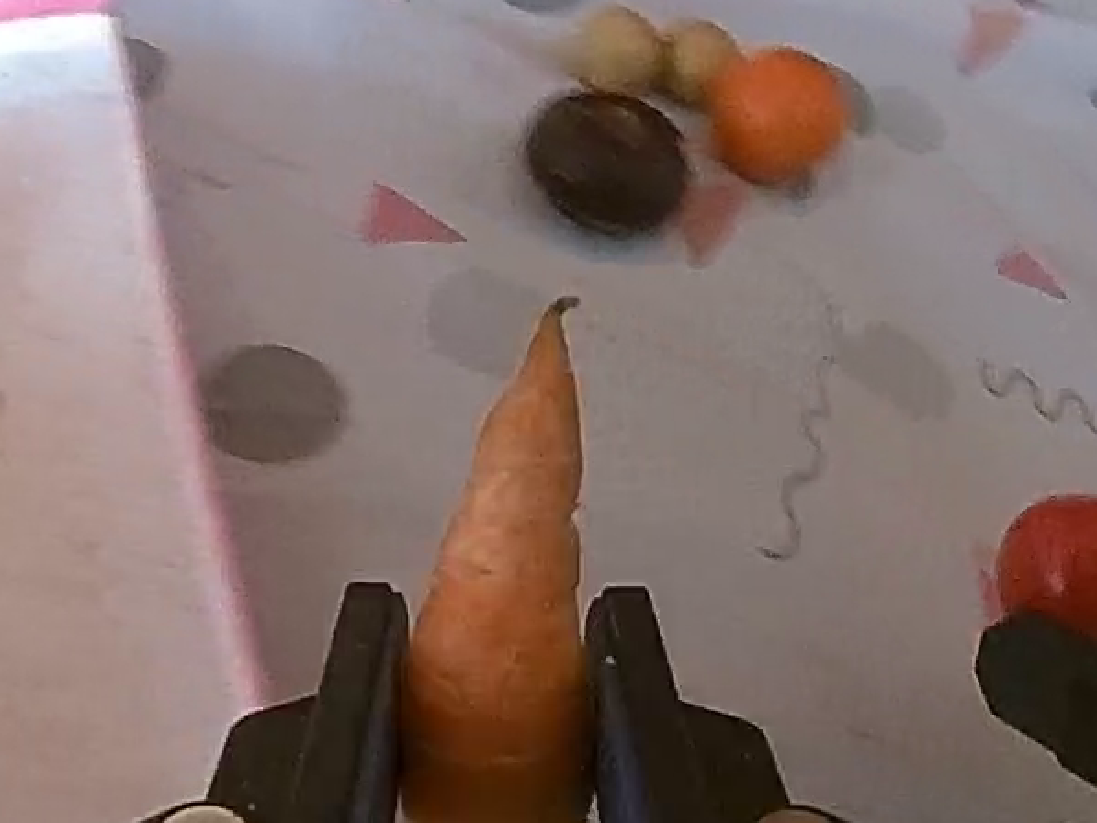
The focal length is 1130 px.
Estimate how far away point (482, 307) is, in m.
0.255
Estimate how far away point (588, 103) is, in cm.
28.4
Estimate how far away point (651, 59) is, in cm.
31.9
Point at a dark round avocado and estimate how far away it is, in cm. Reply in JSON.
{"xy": [610, 166], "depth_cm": 27.0}
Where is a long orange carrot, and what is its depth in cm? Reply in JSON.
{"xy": [500, 640], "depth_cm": 10.6}
